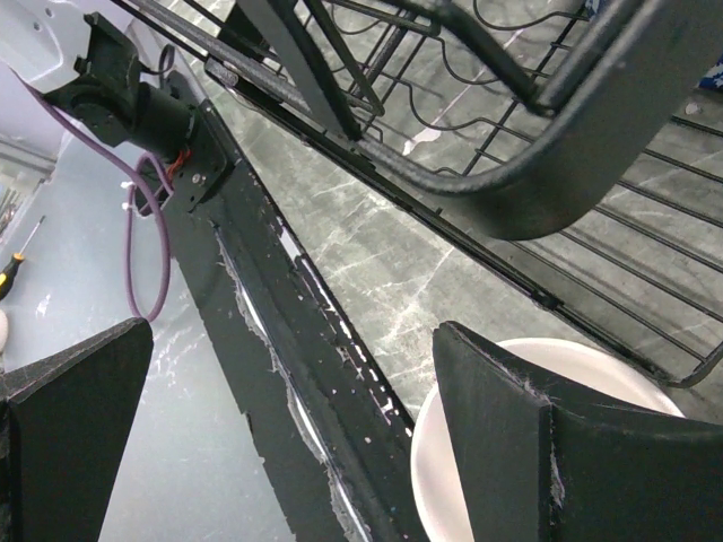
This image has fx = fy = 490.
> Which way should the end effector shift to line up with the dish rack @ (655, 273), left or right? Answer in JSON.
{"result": "right"}
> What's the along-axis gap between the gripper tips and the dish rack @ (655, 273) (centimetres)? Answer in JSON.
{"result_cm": 7.2}
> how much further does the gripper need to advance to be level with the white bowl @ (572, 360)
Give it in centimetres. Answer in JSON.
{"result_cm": 1.9}
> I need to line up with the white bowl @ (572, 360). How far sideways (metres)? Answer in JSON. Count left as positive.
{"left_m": -0.114}
